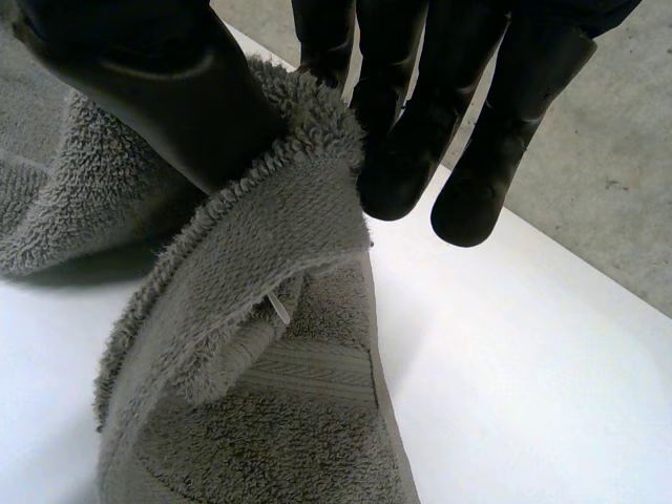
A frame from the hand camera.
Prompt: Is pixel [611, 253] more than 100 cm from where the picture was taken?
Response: no

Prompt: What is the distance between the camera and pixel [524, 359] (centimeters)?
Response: About 30.1 cm.

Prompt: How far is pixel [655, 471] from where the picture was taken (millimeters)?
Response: Depth: 274 mm.

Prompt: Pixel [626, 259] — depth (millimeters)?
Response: I'd estimate 581 mm.

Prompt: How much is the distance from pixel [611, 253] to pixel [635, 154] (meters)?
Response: Looks like 0.139 m.

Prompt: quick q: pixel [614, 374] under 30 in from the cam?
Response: yes

